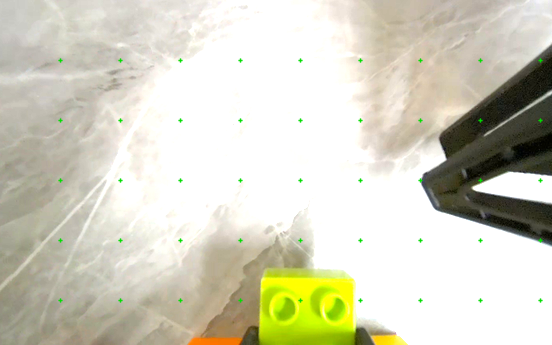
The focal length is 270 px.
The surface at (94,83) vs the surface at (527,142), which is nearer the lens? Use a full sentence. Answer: When the surface at (94,83) and the surface at (527,142) are compared by distance to the camera, the closer is the surface at (527,142).
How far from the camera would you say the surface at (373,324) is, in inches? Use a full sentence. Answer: In camera coordinates, the surface at (373,324) has a depth of 4.7 in.
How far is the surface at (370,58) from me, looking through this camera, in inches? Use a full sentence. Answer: The scene depth at the surface at (370,58) is 5.4 in.
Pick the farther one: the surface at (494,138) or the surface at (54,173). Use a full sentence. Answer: In terms of distance to the camera, between the surface at (494,138) and the surface at (54,173) the larger belongs to the surface at (54,173).
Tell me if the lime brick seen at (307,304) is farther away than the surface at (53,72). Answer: nope
